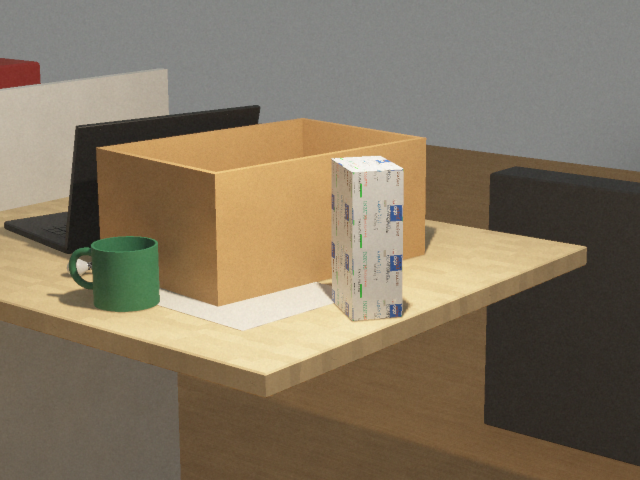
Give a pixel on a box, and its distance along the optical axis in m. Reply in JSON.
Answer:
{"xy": [367, 237], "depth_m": 1.620}

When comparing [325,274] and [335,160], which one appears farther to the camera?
[325,274]

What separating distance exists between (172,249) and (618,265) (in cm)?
148.1

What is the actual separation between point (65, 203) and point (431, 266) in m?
0.728

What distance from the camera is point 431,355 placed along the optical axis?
3.791 m

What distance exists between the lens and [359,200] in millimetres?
1606

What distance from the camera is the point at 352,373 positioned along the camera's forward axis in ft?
11.972

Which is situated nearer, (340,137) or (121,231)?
(121,231)

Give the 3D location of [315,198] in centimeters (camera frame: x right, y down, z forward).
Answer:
(-0.6, -5.5, 178.4)

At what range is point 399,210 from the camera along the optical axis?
1623 mm

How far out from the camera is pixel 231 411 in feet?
11.088

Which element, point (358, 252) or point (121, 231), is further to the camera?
point (121, 231)

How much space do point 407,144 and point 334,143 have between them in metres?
0.183

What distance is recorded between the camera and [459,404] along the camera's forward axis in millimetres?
3418

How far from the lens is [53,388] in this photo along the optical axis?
2398 millimetres

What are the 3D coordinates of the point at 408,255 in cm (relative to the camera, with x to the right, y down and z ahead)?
(12.6, 2.2, 192.9)

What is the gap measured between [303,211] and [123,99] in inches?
29.98

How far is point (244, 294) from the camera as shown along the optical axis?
1.729m
